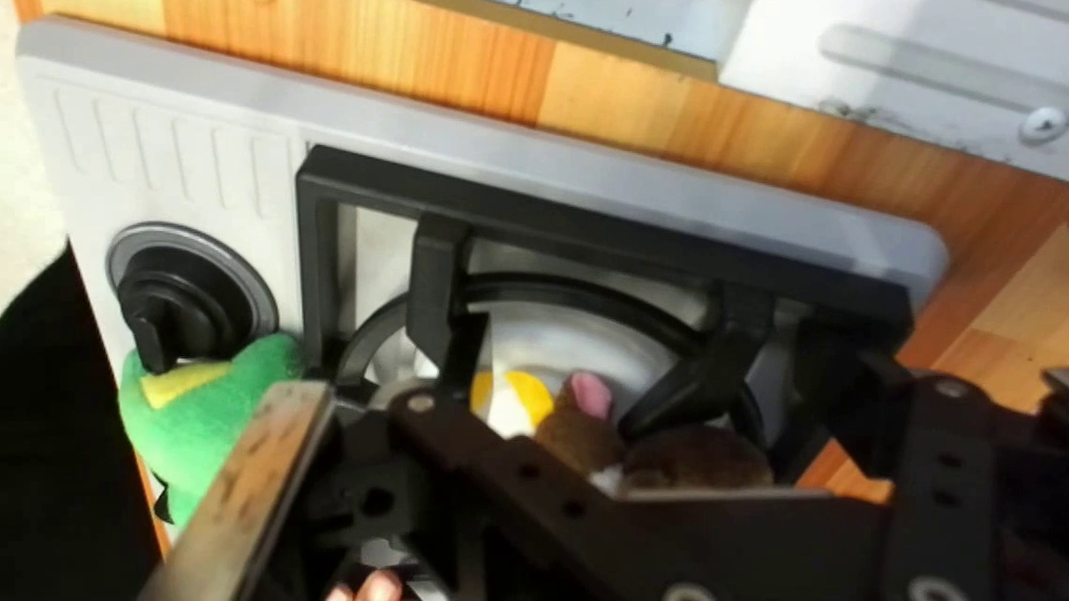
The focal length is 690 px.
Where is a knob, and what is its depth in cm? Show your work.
Location: (184, 304)
Edge pixels: (124, 317), (242, 291)
Size in pixels = √((242 - 124)² + (317 - 291)²) = 121 px
Real size ≈ 3.1 cm
Distance from the camera = focal length · real size / size in pixels = 690 · 3.1 / 121 = 17.7 cm
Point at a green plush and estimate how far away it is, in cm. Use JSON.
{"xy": [188, 407], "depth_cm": 17.9}
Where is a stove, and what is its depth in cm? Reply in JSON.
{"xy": [450, 241], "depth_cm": 14.8}
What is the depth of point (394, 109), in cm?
15.5
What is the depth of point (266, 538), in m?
0.085
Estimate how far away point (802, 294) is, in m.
0.148
